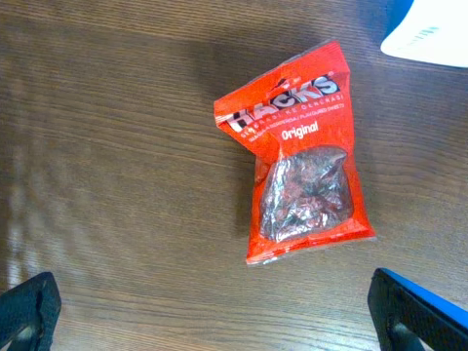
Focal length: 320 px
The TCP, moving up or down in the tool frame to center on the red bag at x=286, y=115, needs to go 1.2 centimetres up.
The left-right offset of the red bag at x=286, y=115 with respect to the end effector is 5.0 centimetres right.
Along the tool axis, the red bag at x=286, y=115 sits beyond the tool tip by 15.0 centimetres.
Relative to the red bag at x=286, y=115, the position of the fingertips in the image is lower.
